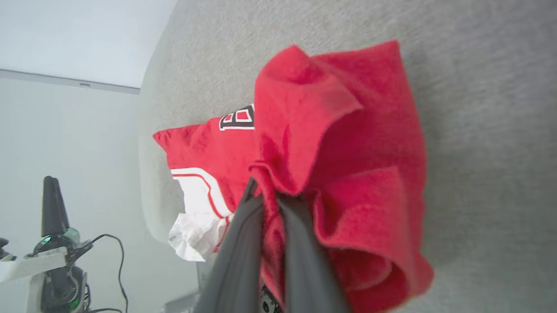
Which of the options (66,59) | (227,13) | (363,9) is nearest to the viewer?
(363,9)

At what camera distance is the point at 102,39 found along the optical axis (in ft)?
2.378

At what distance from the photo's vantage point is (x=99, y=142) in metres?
1.025

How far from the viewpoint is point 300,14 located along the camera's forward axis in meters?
0.183

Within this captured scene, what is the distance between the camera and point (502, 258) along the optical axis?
0.363 ft

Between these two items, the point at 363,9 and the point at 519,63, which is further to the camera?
the point at 363,9

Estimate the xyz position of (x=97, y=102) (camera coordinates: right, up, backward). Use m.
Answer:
(-0.854, 0.258, -1.027)

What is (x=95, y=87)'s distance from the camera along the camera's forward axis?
1.016 meters

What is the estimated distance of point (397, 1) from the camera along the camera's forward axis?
5.16 inches

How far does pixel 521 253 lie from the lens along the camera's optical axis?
0.345 feet

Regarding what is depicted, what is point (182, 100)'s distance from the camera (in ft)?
1.245

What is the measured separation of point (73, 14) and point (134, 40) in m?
0.177

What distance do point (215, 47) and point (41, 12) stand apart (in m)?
0.719

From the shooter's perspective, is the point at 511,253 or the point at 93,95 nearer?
the point at 511,253

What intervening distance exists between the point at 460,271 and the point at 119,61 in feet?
3.689

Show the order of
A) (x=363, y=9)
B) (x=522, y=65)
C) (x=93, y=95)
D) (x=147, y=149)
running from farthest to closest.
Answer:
(x=93, y=95)
(x=147, y=149)
(x=363, y=9)
(x=522, y=65)

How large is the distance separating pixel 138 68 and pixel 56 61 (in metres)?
0.292

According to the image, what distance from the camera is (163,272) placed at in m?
1.041

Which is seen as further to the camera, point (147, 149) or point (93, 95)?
point (93, 95)

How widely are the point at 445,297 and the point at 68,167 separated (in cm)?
123.1

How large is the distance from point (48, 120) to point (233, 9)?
1.123 metres

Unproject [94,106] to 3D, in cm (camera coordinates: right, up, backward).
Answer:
(-86.3, 23.7, -101.8)

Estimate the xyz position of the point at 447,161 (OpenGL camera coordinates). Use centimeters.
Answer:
(9.0, -0.3, -12.2)
